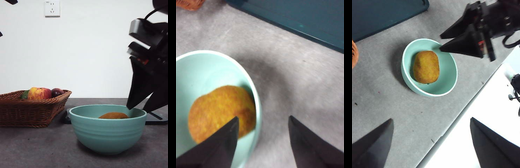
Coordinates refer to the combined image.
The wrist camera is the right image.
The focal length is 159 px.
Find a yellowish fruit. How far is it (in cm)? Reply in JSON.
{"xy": [426, 67], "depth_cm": 31.6}
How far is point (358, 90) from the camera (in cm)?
28.0
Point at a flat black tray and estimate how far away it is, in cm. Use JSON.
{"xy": [370, 14], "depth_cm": 33.8}
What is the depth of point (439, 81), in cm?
34.6
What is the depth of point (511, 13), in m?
0.256
